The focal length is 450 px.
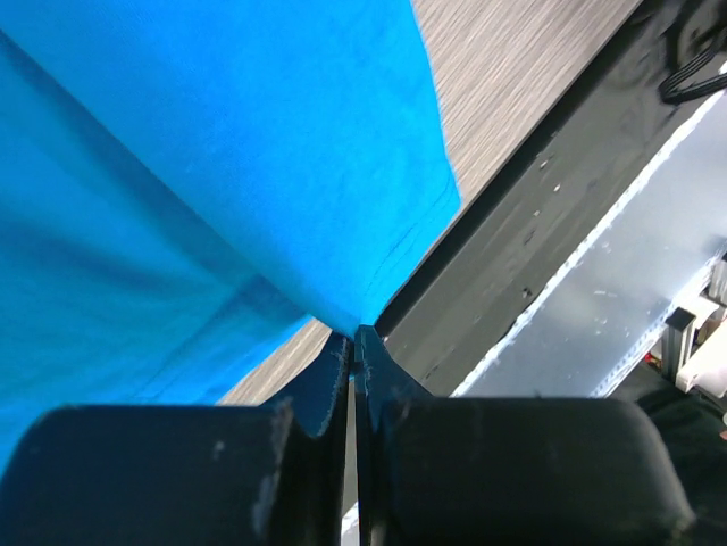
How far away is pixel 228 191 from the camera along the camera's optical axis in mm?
128

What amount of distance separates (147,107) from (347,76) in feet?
0.192

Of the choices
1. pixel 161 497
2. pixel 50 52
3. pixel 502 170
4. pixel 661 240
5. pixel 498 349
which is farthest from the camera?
pixel 661 240

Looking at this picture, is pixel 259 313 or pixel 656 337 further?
pixel 656 337

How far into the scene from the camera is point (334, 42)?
128mm

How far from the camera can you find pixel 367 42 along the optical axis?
0.438 ft

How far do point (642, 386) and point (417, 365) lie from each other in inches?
28.91

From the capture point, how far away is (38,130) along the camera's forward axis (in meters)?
0.100

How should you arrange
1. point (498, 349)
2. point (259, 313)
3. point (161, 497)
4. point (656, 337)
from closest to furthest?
point (161, 497)
point (259, 313)
point (498, 349)
point (656, 337)

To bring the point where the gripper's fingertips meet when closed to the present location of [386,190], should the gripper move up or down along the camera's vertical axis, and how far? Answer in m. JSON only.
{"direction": "up", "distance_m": 0.049}

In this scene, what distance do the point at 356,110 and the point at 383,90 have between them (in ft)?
0.038

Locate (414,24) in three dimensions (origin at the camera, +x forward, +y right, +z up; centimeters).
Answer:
(14.2, 1.6, 8.0)

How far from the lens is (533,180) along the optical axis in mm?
235

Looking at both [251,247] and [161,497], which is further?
[251,247]

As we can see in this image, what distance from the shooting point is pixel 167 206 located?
0.125 m

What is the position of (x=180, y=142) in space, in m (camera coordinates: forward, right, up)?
(0.116, -0.048, 0.035)

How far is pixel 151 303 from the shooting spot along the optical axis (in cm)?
13.9

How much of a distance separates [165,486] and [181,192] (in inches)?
4.17

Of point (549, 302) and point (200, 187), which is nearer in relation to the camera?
point (200, 187)

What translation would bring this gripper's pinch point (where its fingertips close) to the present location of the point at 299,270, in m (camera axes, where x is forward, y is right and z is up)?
(0.004, -0.019, 0.020)

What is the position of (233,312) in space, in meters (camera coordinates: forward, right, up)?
(0.159, -0.047, -0.013)

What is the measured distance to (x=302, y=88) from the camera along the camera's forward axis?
5.09 inches

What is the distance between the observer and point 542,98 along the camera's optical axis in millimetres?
205

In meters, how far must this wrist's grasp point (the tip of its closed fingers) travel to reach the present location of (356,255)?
0.030

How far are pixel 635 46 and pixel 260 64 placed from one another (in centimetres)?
20.5

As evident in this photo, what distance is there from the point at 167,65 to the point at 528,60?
147 mm

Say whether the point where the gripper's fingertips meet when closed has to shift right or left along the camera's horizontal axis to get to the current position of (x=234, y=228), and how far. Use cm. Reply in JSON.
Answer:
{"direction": "left", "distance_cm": 3.6}
